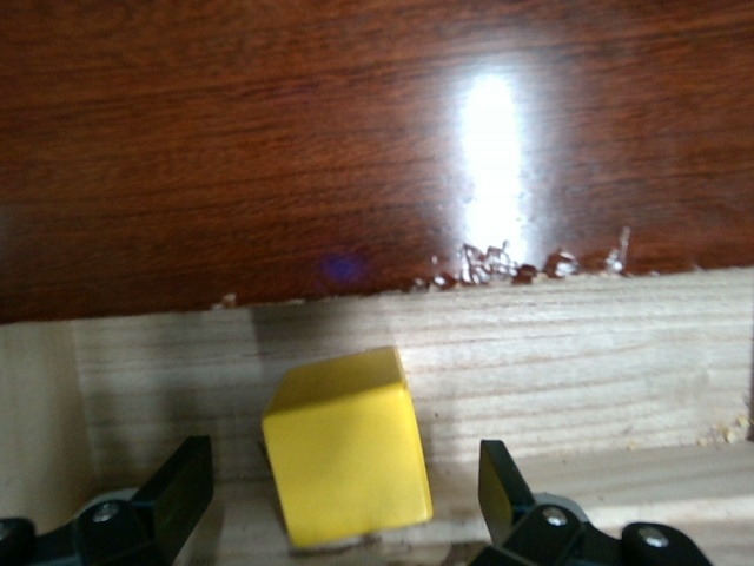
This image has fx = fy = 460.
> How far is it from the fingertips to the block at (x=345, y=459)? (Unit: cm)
~1.9 centimetres
